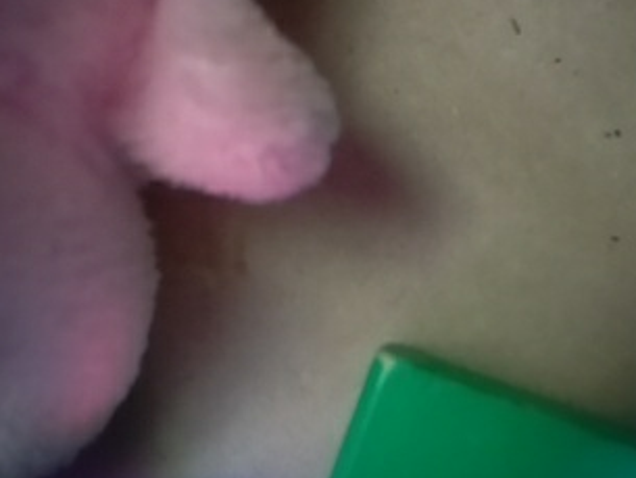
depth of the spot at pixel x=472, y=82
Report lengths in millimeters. Its depth is about 76 mm.
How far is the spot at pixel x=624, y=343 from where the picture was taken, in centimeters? The spot at pixel x=624, y=343 sits about 7.1 cm away.
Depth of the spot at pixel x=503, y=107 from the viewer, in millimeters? Roughly 75 mm from the viewpoint.
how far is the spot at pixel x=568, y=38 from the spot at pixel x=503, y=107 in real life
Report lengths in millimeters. Approximately 11 mm.
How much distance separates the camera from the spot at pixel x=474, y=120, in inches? The depth is 3.0 in.
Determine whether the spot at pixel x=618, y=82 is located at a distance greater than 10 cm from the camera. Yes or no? no
